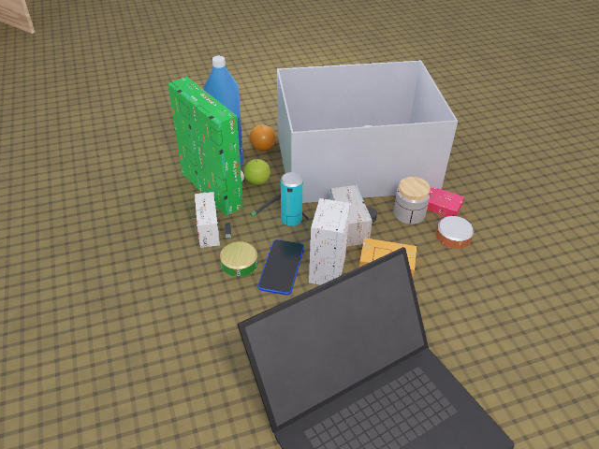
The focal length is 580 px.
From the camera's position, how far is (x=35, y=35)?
2.15 metres

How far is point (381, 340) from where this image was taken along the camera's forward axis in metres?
1.10

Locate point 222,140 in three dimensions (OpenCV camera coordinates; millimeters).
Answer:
(-174, -189, 1295)

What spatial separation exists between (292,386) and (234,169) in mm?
562

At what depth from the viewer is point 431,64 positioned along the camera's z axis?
2.03 meters

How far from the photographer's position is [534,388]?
1110mm

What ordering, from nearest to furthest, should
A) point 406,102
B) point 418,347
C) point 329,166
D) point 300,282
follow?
point 418,347, point 300,282, point 329,166, point 406,102

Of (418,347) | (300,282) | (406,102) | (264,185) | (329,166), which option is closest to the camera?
(418,347)

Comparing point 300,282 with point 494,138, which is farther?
point 494,138

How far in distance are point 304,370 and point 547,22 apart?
6.234 feet

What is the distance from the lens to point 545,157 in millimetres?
1642

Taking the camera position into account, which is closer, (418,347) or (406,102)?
(418,347)

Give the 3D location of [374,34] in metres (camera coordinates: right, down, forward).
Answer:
(0.286, -0.723, 2.189)

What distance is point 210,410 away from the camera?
3.499ft

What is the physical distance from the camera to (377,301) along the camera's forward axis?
3.570 feet

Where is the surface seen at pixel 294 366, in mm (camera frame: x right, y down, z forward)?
(-9, 252, 1024)

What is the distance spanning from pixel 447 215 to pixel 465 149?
1.007 ft

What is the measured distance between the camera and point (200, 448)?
1014 millimetres

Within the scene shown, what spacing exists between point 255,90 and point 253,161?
0.47 meters

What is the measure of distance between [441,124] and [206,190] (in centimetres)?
60.5

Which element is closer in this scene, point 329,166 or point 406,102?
point 329,166

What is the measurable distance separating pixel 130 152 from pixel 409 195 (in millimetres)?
796

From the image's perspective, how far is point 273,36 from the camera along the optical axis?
2.16m
